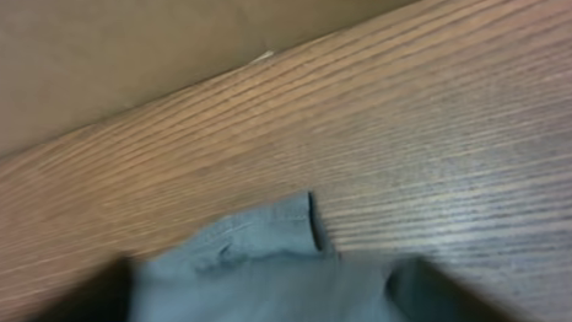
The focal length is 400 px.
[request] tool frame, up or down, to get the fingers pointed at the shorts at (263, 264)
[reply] down
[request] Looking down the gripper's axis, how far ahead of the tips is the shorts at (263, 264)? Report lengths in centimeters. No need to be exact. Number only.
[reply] 12
